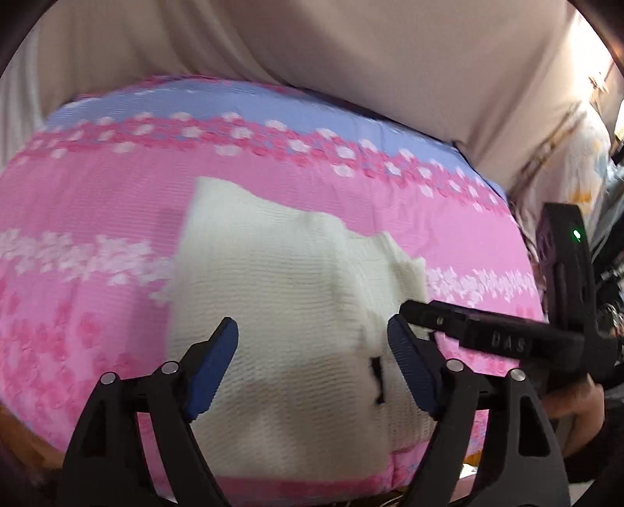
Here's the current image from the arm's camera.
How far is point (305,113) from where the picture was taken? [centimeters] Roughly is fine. 46cm.
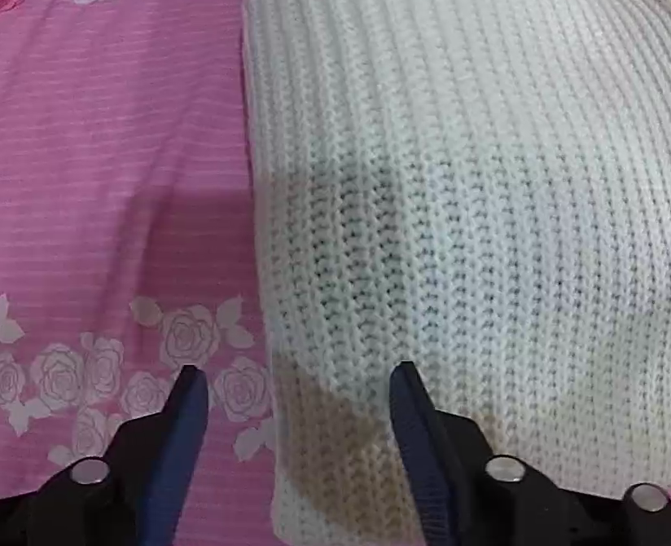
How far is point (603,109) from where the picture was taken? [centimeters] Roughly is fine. 14cm.
